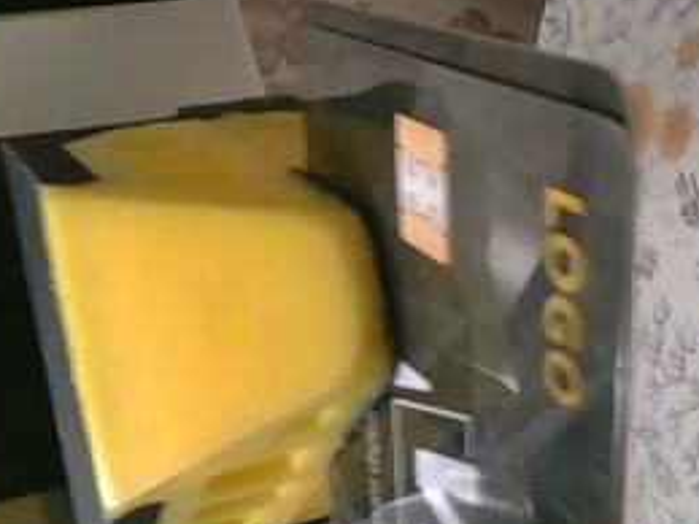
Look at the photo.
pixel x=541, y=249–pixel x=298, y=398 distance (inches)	1.3
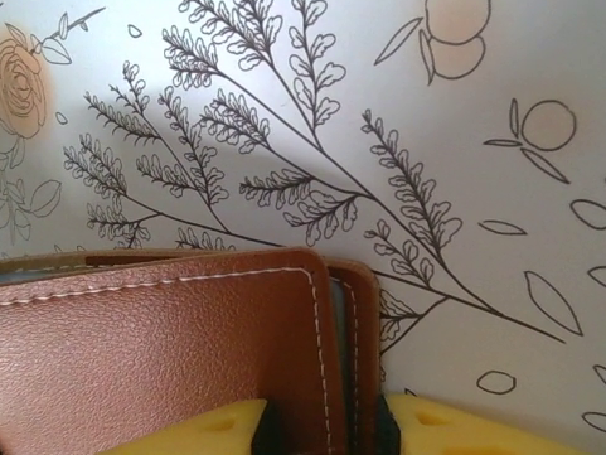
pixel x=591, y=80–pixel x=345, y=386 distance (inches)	2.5
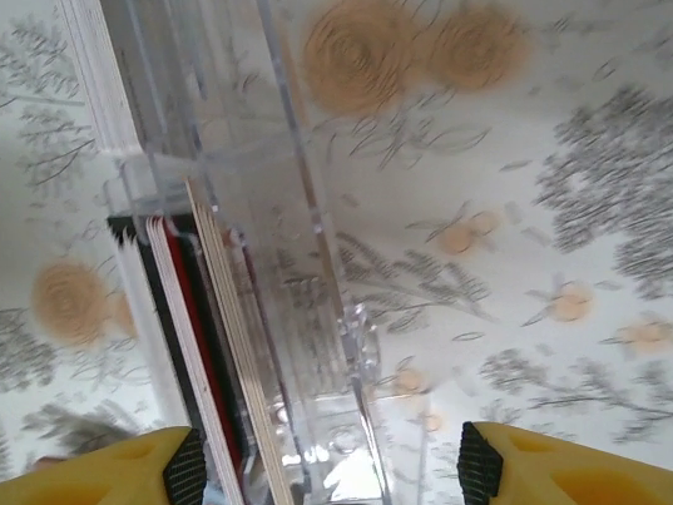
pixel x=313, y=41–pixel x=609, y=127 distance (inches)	4.3
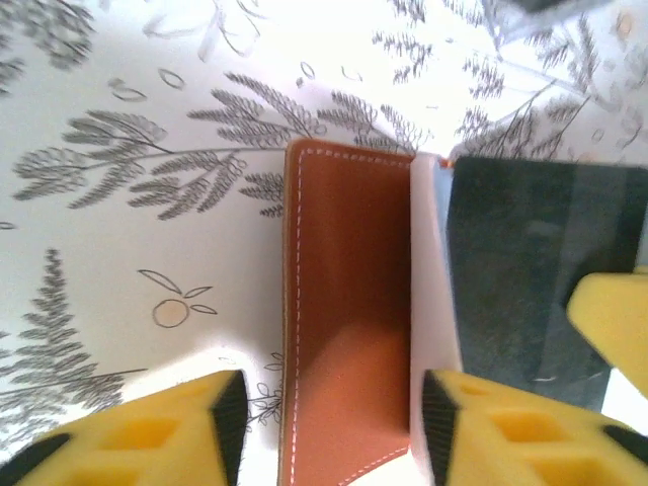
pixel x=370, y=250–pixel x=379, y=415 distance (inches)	2.1
